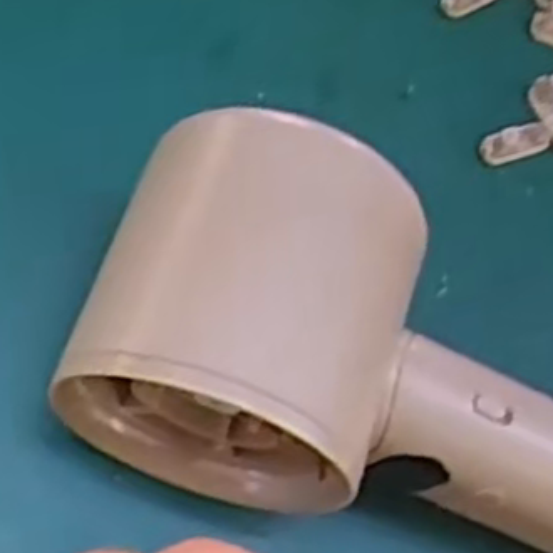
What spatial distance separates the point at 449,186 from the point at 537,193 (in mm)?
23

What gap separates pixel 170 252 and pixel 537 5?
0.456 feet

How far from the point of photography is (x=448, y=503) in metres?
0.223

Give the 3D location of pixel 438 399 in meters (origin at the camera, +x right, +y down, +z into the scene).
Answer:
(0.029, 0.023, 0.208)

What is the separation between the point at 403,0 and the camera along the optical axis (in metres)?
0.286

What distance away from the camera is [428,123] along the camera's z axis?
0.914 feet

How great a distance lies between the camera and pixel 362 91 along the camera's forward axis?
27.5 centimetres

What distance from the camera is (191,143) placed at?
0.213 meters

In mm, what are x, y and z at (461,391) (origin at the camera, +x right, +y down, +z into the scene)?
(34, 21, 209)

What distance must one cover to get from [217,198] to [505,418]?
0.066 metres

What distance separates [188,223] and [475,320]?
89 millimetres

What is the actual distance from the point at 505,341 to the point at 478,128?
52mm

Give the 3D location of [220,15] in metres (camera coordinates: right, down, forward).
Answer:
(-0.013, -0.060, 0.272)

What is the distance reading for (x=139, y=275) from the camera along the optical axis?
20.0cm

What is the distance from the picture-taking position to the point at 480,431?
0.688ft

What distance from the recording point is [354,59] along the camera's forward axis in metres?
0.278

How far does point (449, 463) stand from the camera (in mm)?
212
